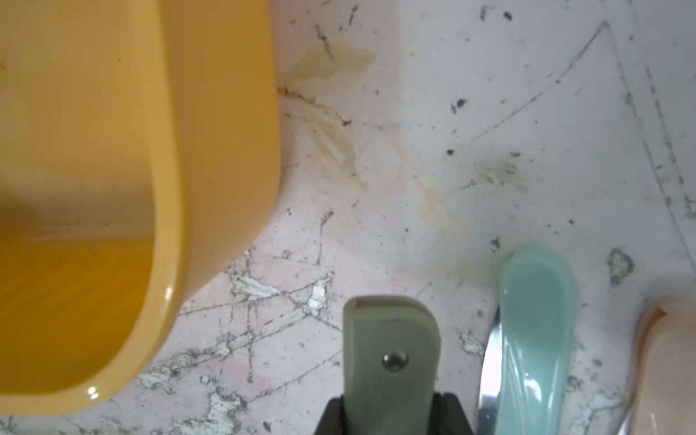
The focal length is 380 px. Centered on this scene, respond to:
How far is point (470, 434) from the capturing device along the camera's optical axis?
0.079 meters

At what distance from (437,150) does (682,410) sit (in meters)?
0.099

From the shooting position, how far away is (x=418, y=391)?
0.087 m

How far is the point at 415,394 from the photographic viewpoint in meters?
0.087

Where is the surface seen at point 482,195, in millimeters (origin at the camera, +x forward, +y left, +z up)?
(117, -43, 7)

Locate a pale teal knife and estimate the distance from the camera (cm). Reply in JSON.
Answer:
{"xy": [531, 338], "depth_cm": 11.4}

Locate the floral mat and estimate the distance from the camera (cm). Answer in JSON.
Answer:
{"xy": [614, 43], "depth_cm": 9.7}

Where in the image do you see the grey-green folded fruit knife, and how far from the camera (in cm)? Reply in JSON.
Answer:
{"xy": [389, 338], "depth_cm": 8.6}

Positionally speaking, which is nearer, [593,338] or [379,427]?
[379,427]

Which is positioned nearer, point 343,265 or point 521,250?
point 521,250

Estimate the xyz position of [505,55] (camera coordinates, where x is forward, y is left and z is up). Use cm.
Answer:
(10.7, -4.7, 4.4)

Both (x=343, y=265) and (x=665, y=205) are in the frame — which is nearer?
(x=665, y=205)

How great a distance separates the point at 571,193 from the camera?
4.29 inches

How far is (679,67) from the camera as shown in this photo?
0.308ft

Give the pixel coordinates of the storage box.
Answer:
(198, 113)

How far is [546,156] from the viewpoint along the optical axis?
109 millimetres

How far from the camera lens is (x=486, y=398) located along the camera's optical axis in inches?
5.06

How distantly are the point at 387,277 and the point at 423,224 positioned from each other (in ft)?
0.072

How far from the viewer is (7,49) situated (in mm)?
154

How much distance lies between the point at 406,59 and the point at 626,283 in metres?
0.092

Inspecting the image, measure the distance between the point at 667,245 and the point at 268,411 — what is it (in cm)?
15.2
